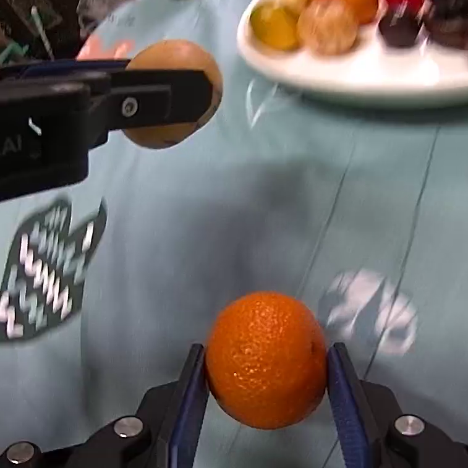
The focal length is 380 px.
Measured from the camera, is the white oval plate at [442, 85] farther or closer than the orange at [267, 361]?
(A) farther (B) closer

A

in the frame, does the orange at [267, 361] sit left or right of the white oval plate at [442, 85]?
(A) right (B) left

B

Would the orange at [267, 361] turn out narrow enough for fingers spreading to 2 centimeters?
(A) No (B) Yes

A

